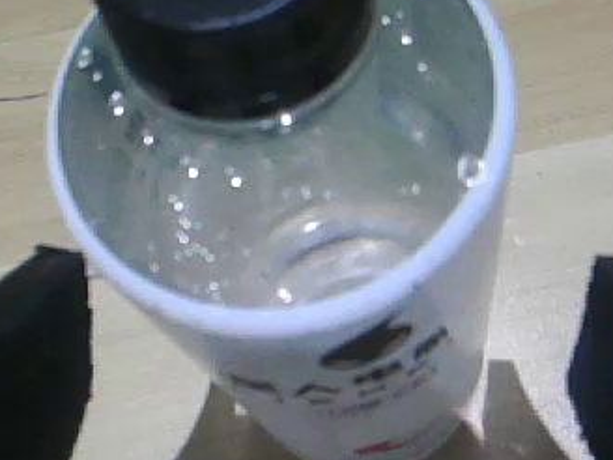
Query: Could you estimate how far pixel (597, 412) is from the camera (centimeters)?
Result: 11.9
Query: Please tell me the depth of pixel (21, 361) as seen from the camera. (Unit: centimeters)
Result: 10.1
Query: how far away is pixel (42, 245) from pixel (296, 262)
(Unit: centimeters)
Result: 19.8
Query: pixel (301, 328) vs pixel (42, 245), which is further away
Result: pixel (42, 245)
